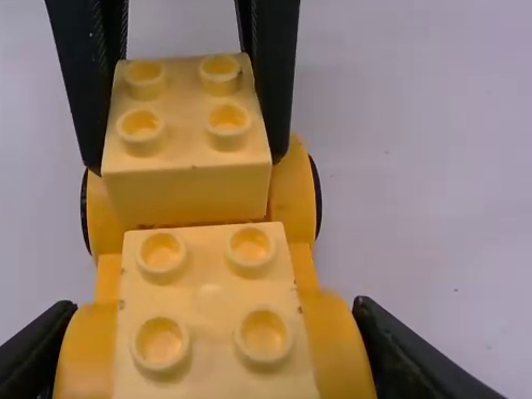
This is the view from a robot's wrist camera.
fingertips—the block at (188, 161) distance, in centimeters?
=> 3.9 centimeters
